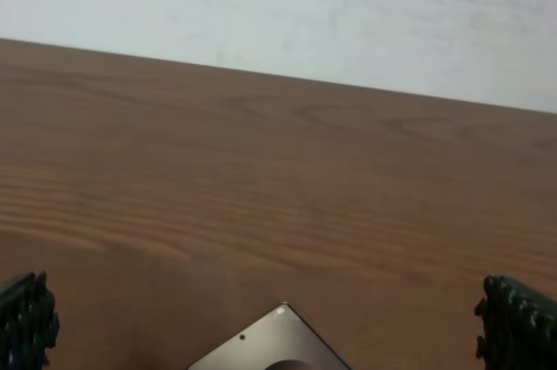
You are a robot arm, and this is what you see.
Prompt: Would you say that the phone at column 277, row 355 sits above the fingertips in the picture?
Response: no

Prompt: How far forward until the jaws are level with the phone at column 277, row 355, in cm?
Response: 10.4 centimeters

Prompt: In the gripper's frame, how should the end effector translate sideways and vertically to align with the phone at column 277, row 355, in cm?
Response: 0.1 centimeters to the right, 15.0 centimeters down

